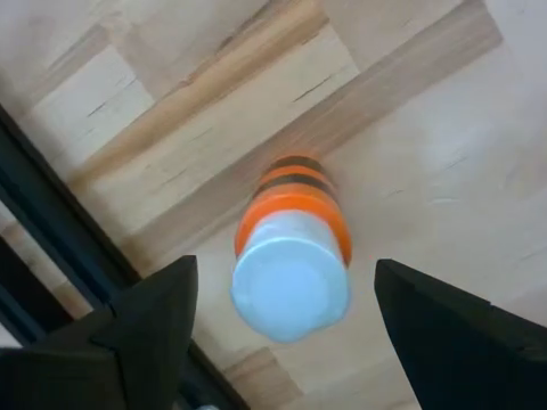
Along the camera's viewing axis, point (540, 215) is 171mm out.
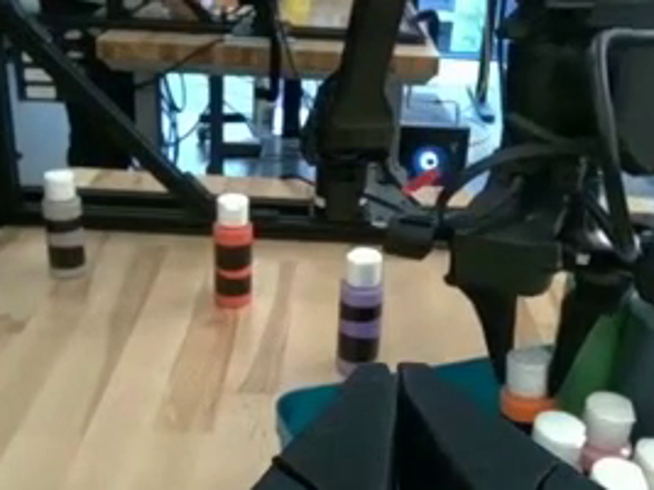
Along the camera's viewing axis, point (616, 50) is 350mm out.
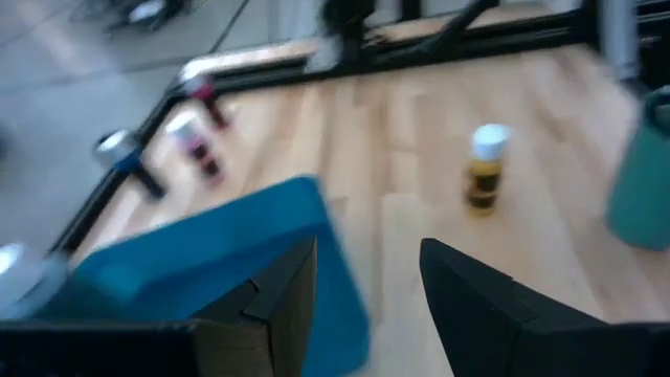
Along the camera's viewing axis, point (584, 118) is 419mm out.
